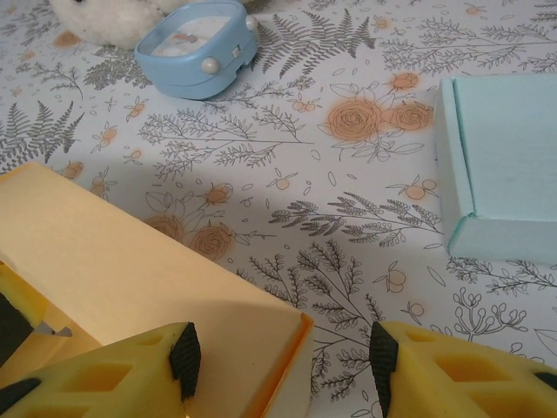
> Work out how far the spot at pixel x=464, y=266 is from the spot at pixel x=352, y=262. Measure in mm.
63 millimetres.
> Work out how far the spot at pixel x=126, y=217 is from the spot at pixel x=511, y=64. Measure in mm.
299 millimetres.
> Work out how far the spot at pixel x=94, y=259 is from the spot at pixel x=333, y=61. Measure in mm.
260 millimetres.
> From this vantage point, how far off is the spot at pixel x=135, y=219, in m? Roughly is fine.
0.13 metres.
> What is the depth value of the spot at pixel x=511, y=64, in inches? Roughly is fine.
10 inches.
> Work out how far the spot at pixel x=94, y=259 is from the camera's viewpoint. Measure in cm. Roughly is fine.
12 centimetres.
